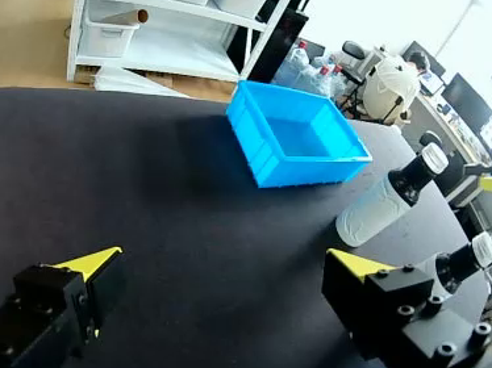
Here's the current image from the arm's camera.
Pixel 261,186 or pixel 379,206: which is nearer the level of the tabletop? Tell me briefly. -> It's pixel 261,186.
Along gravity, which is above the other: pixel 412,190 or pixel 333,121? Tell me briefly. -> It's pixel 412,190.
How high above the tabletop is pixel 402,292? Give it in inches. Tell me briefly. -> It's 9.3 in up.
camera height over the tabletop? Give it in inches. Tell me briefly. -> It's 10.9 in up.
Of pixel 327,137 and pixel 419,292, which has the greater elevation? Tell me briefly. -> It's pixel 419,292.
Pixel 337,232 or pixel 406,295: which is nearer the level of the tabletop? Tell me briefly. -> It's pixel 337,232.
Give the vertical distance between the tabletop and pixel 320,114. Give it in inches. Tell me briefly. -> Its height is 1.7 in.
